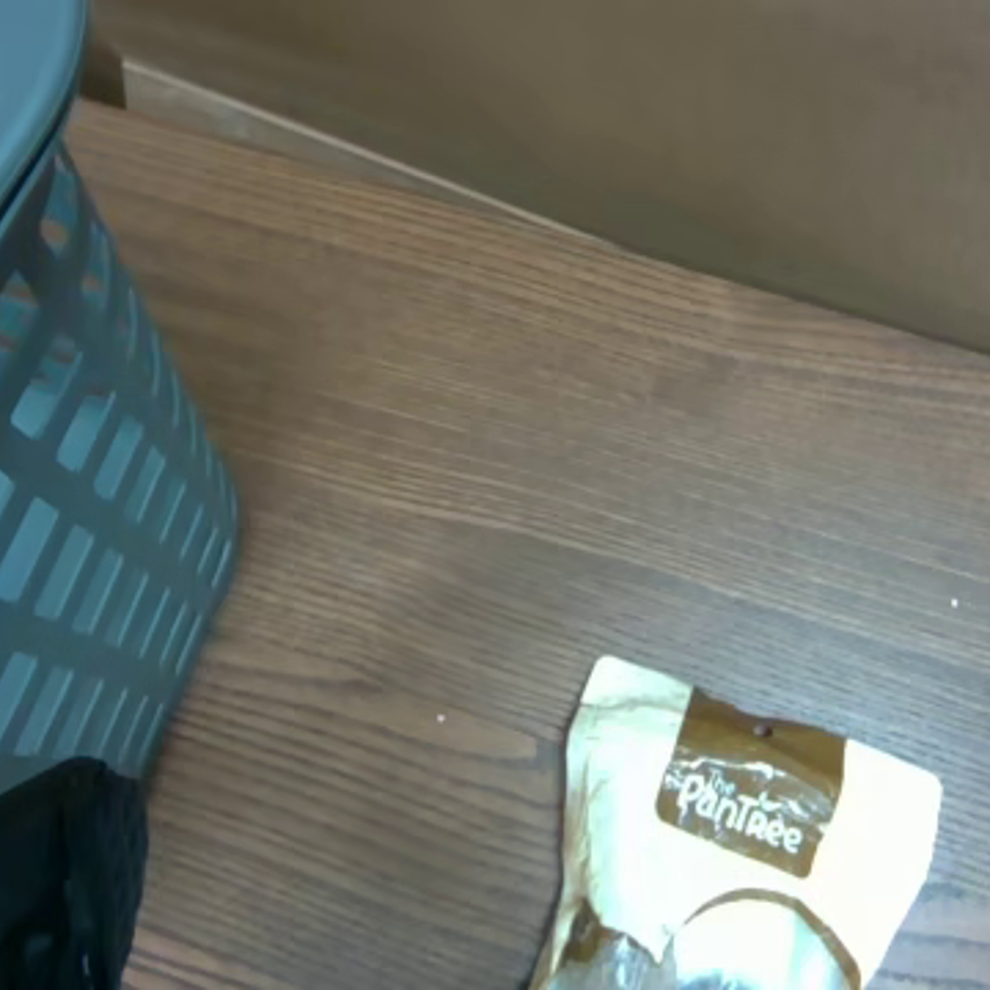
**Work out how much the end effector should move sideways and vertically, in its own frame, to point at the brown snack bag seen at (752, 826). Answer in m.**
0.08 meters right and 0.20 meters down

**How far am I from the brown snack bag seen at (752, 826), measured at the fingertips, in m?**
0.29 meters

